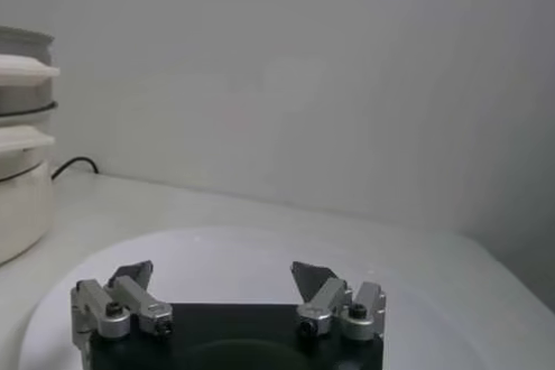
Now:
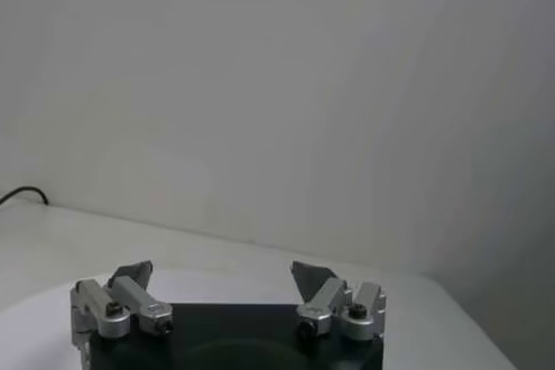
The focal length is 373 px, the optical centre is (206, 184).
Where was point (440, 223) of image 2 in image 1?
[480, 183]
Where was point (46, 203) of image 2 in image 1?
[96, 172]
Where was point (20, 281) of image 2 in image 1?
[89, 239]
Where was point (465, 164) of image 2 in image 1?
[509, 123]
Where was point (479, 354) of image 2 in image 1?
[516, 303]
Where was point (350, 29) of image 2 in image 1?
out of view
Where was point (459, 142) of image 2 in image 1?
[503, 102]
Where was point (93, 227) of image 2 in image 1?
[143, 192]
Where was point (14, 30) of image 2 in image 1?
[60, 9]
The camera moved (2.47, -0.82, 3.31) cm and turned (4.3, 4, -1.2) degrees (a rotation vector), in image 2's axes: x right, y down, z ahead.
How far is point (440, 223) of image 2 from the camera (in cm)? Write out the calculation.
Match in image 1: (480, 183)
Lens distortion: small
With the camera's turn undone = (480, 183) rotated by (-4.3, -4, 1.2) degrees = (442, 216)
Disparity in y = 216 - 223 = -7 px, too small to triangulate
Depth by eye: about 50.5 cm
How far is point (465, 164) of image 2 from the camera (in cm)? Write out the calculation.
Match in image 1: (509, 123)
Lens distortion: small
With the camera's turn undone = (509, 123) rotated by (-4.3, -4, 1.2) degrees = (467, 160)
Disparity in y = 160 - 164 = -4 px, too small to triangulate
Depth by eye: about 48.2 cm
